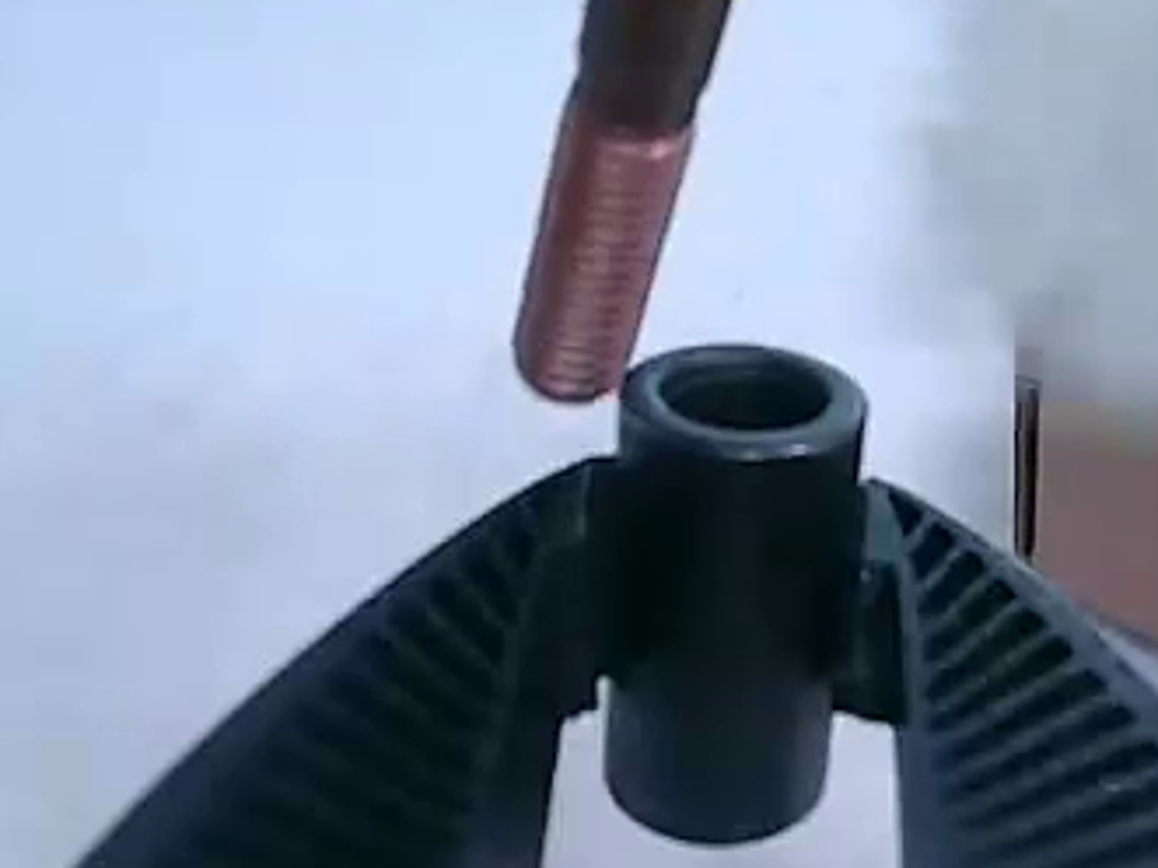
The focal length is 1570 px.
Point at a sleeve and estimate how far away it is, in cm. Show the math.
Location: (725, 638)
Edges: (736, 344), (736, 845)
Size in the image = 845 - 344 = 501 px
Physical size ≈ 4.1 cm
Depth = focal length · physical size / size in the image = 1570 · 4.1 / 501 = 12.8 cm
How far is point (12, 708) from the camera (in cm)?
22.0
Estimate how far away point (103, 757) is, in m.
0.211
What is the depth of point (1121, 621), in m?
0.216
